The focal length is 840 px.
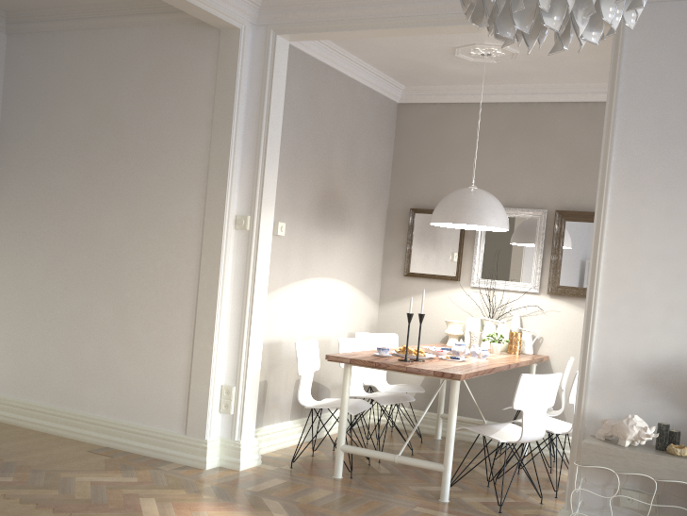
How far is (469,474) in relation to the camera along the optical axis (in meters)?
5.39

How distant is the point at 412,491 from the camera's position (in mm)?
4828

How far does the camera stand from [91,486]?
4365 mm

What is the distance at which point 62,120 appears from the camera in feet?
18.5

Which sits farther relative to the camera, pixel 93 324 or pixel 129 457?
pixel 93 324

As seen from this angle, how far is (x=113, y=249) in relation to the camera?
538cm

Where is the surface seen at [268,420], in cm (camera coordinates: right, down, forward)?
(-51, 109, 556)

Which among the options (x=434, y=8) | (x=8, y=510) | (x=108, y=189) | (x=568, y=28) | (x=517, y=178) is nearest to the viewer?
(x=568, y=28)

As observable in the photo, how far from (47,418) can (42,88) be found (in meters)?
2.22

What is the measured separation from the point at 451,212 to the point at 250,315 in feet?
4.83

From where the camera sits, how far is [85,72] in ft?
18.2

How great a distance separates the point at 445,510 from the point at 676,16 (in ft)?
9.06

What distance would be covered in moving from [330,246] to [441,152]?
1.34 metres

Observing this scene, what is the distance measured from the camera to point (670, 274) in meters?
3.94

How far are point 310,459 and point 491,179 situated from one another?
2.65 m

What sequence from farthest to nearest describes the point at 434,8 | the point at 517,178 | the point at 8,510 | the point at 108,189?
the point at 517,178
the point at 108,189
the point at 434,8
the point at 8,510

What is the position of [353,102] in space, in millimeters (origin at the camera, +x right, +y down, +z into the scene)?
(78, -1158, 6312)

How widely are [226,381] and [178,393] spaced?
30 cm

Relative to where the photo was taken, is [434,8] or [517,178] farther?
[517,178]

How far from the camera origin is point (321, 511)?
4.27 meters

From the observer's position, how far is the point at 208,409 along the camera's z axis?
16.3ft

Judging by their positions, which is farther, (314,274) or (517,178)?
(517,178)

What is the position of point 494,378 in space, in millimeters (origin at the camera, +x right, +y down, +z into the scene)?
(1181, 945, 6490)
